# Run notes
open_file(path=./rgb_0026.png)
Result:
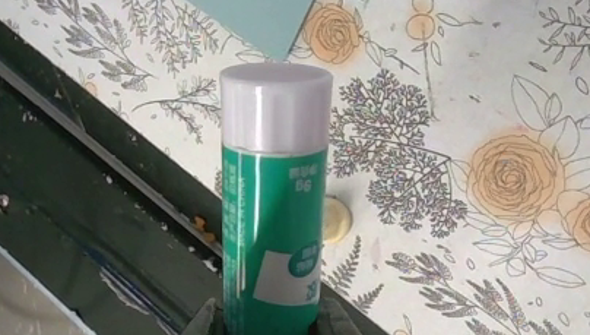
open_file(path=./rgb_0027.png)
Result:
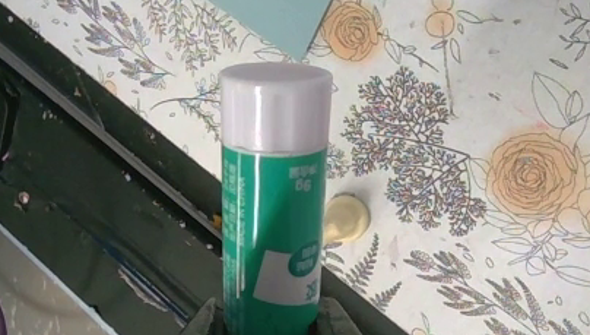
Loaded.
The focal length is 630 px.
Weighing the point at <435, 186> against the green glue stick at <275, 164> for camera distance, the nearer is the green glue stick at <275, 164>.
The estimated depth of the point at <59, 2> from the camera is 39.7 cm.
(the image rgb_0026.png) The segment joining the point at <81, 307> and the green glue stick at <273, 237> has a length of 37.6 cm.
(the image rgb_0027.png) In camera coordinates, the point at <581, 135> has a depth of 26.6 cm.
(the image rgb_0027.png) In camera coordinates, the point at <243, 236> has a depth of 11.4 cm.
